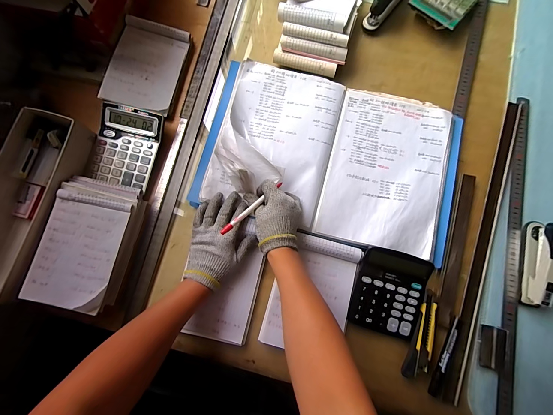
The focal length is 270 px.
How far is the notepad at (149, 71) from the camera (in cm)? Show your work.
Edge pixels: (158, 23), (131, 106)
True span across the view ≈ 18.4 cm
Span in the image = √((158 − 131)² + (106 − 23)²) = 87 px
Depth = focal length × true span / span in the image = 270 × 18.4 / 87 = 57.1 cm
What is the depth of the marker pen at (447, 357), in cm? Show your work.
Edge pixels: (457, 316), (432, 396)
True span across the view ≈ 14.4 cm
Span in the image = √((457 − 432)² + (396 − 316)²) = 84 px
Depth = focal length × true span / span in the image = 270 × 14.4 / 84 = 46.3 cm
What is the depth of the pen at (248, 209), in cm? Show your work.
Edge pixels: (220, 234), (282, 183)
True span across the view ≈ 13.6 cm
Span in the image = √((282 − 220)² + (234 − 183)²) = 80 px
Depth = focal length × true span / span in the image = 270 × 13.6 / 80 = 45.9 cm
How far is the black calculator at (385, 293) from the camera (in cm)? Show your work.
Edge pixels: (400, 251), (375, 331)
True span across the view ≈ 14.7 cm
Span in the image = √((400 − 375)² + (331 − 251)²) = 84 px
Depth = focal length × true span / span in the image = 270 × 14.7 / 84 = 47.2 cm
